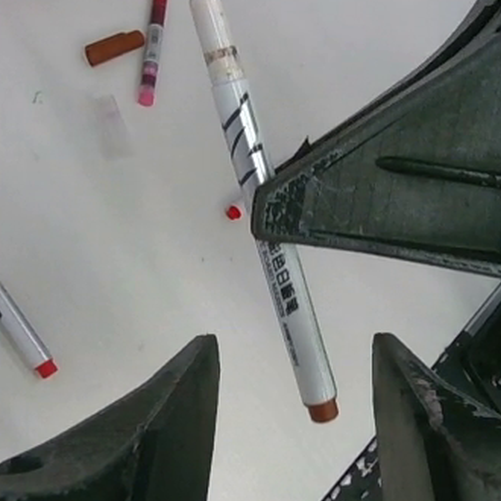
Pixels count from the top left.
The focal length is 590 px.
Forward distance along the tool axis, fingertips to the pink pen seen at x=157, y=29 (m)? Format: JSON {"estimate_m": 0.294}
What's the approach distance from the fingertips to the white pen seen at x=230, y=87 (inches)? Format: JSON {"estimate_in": 1.8}
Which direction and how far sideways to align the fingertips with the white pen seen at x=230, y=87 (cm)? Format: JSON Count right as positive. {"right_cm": -1.5}
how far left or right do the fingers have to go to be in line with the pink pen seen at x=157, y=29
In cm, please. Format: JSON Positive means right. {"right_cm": -9.2}
